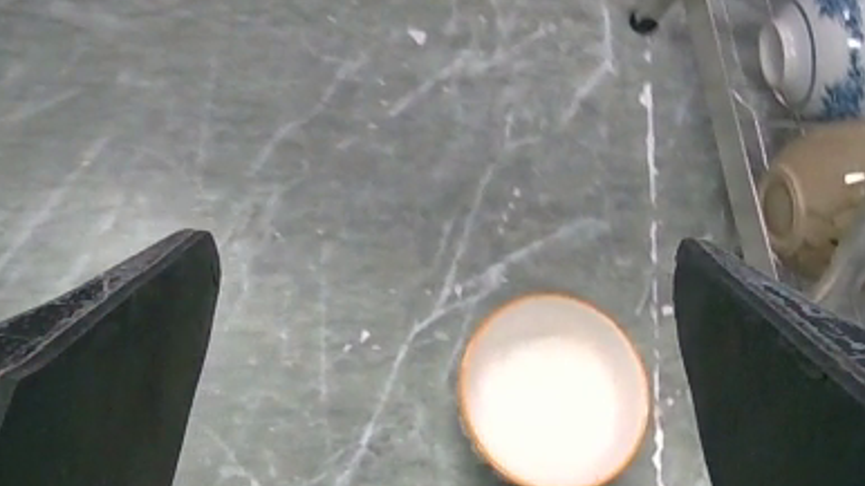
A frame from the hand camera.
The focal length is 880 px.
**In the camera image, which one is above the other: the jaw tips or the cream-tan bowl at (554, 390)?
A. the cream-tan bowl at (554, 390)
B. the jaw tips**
B

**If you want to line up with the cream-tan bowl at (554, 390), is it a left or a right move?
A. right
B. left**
A

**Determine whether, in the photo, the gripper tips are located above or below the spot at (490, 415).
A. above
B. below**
A

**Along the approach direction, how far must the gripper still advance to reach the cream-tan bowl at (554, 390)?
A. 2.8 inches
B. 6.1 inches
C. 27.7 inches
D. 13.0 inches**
B

